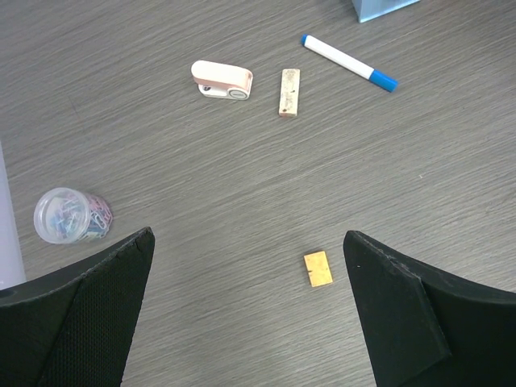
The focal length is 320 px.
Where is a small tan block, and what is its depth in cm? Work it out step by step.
Location: (316, 261)
Opposite edges: (314, 253), (322, 285)
Apparent size = √((322 − 314)² + (285 − 253)²) = 33 px
Real size ≈ 3.2 cm
Distance = focal length × real size ÷ apparent size = 320 × 3.2 ÷ 33 = 31.0 cm
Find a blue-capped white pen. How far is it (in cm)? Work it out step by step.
Location: (380, 80)
Opposite edges: (301, 37), (395, 87)
Apparent size = √((395 − 301)² + (87 − 37)²) = 106 px
Real size ≈ 12.2 cm
Distance = focal length × real size ÷ apparent size = 320 × 12.2 ÷ 106 = 36.8 cm
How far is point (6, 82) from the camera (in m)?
0.435
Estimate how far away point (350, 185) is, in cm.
33.9
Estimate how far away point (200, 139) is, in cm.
37.4
